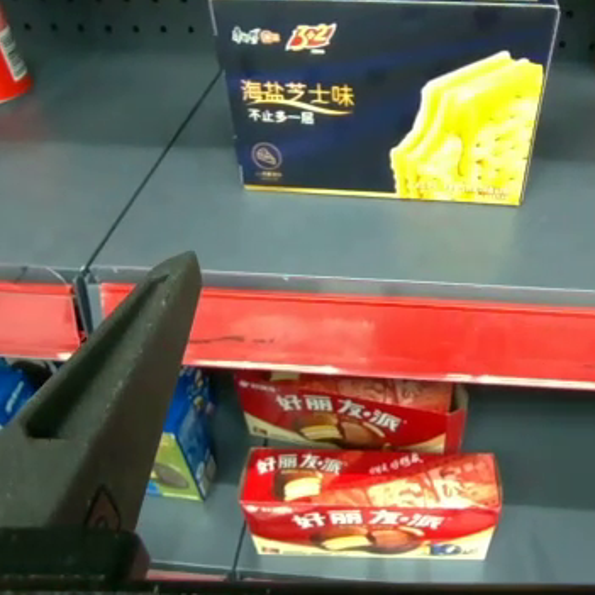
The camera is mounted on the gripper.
Prompt: Report the longest visible dimension of the orange box at column 333, row 502.
Response: 23.8cm

Prompt: Please report the distance between the lens and the navy box at column 385, row 75.
Response: 27.4cm

Prompt: Give an estimate of the distance between the orange box at column 333, row 502 and the navy box at column 385, row 75.
Response: 38.6cm

